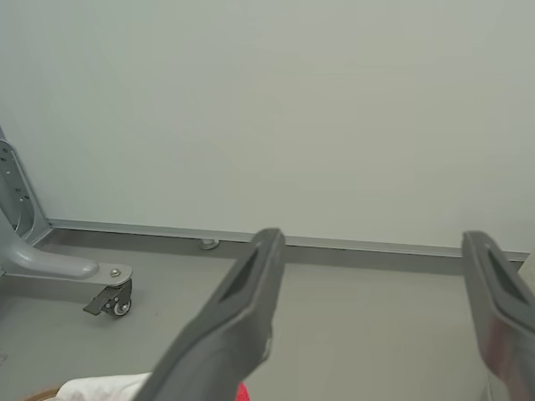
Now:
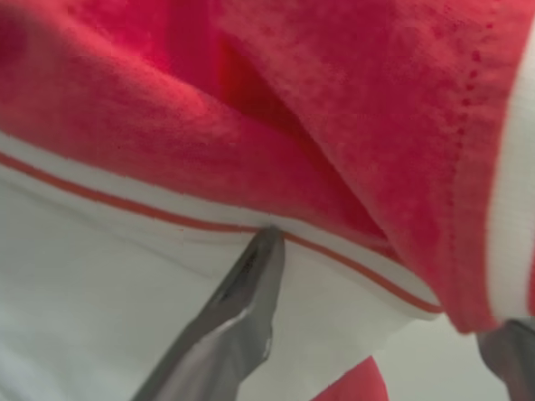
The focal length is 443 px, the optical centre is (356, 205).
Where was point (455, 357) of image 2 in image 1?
[390, 131]
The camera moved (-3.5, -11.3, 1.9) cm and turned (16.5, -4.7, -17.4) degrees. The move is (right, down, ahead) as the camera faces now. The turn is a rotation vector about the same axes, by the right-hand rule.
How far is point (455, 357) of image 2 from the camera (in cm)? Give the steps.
In image 1: (390, 131)
Lens distortion: small
With the camera's turn undone = (390, 131) rotated by (-16.5, 4.7, 17.4) degrees = (428, 277)
Shift in y = 277 - 357 = -80 px
Pixels from centre = 277 - 205 = 72 px
Depth = (focal length · move down - pixels from centre · move ahead) / shift = (443 · (-11.3) - 72 · 1.9) / (-80) = (-5005.9 - 136.8) / (-80) = -5142.7 / (-80) = 64.3 cm
